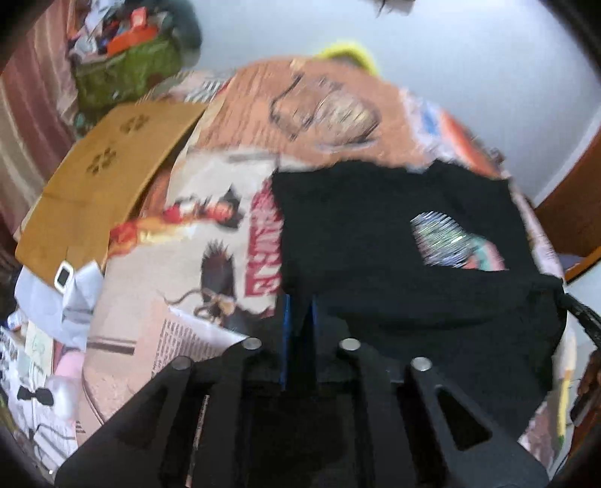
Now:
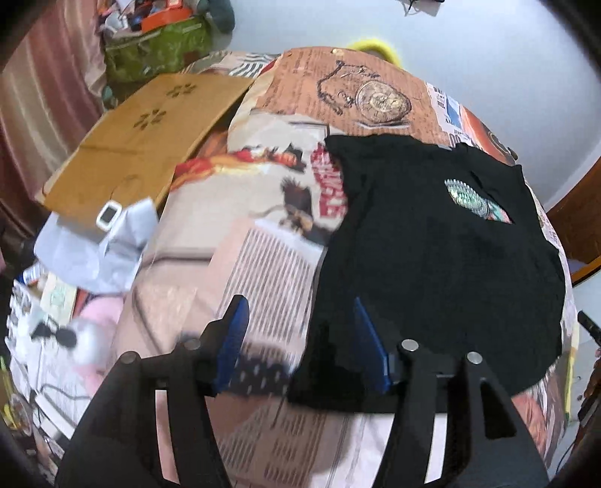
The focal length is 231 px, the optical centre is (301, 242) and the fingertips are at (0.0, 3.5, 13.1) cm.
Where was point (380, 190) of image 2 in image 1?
[322, 249]
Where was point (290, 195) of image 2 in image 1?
[209, 272]
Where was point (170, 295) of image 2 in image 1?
[107, 381]
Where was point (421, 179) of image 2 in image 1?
[379, 223]
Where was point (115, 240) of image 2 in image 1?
[68, 308]
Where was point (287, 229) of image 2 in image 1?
[204, 317]
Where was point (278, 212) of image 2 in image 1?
[195, 295]
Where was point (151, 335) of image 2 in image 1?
[100, 415]
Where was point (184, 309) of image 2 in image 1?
[120, 396]
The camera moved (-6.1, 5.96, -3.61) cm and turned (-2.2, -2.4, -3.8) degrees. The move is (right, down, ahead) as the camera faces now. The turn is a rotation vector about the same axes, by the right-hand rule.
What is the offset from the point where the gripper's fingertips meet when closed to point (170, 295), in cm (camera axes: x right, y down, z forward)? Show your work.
Same point in image 1: (107, 381)
Lens distortion: too large to triangulate
Estimated depth ≈ 16.4 cm
Right of the camera ≈ -10.7 cm
Down from the camera ≈ 4.3 cm
Offset = (right, down, depth) − fingertips = (-10.7, 4.3, 16.4) − (0.0, 3.5, 13.1) = (-10.7, 0.8, 3.3) cm
Would closing now pinch that exact spot? no
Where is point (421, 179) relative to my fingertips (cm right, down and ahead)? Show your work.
Same point in image 1: (379, 223)
Lens distortion: too large to triangulate
Estimated depth ≈ 26.0 cm
Right of the camera ≈ 15.4 cm
Down from the camera ≈ -8.0 cm
Offset = (right, down, depth) − fingertips = (15.4, -8.0, 26.0) − (0.0, 3.5, 13.1) = (15.4, -11.5, 12.9) cm
Would closing now pinch that exact spot? no
